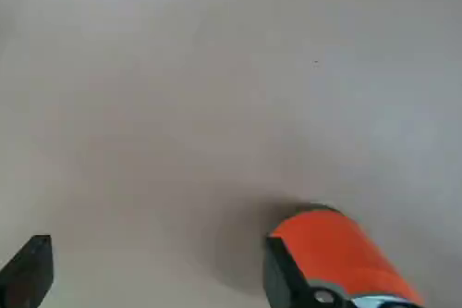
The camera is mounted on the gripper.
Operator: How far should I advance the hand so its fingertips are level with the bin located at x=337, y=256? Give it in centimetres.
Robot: 30.1 cm
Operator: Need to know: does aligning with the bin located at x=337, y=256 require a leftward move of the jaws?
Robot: no
